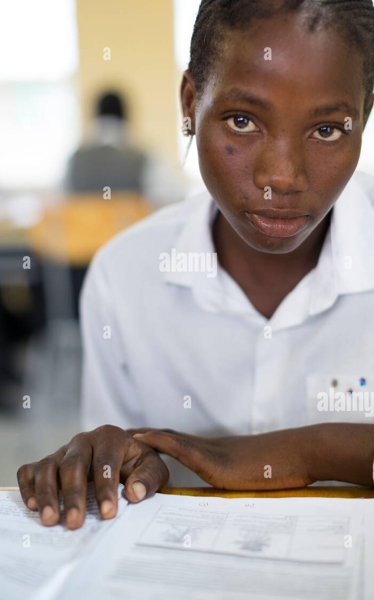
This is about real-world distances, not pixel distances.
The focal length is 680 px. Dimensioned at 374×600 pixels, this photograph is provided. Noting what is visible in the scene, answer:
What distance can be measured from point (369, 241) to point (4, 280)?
6.54ft

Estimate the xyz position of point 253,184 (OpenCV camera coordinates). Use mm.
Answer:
(73, -127, 738)

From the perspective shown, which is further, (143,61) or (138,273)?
(143,61)

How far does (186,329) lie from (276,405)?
0.58 feet

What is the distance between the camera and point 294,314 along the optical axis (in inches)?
37.2

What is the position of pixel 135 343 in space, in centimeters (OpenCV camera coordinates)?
(-8, 7, 106)

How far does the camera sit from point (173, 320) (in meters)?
1.03

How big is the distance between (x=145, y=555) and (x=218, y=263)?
53cm

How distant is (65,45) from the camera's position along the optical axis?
5.02 m

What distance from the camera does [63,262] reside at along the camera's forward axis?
2585mm

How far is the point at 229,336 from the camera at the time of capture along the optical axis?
1.00m

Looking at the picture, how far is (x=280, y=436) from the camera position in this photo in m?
0.76

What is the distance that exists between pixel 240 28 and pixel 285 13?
50 mm

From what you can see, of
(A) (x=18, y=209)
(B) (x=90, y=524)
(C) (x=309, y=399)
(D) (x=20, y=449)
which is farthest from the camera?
(A) (x=18, y=209)

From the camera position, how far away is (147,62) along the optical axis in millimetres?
5013

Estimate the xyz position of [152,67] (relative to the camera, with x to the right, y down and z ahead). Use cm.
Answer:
(-26, -174, 501)

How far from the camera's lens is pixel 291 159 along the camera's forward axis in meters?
0.69

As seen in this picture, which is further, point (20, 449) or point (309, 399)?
point (20, 449)

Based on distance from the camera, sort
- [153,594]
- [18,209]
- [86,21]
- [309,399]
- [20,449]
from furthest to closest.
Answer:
[86,21] > [18,209] > [20,449] > [309,399] > [153,594]

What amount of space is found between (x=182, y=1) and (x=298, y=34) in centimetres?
470

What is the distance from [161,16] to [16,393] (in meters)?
3.41

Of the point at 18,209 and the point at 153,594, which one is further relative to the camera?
the point at 18,209

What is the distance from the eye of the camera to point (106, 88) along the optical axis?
5056 mm
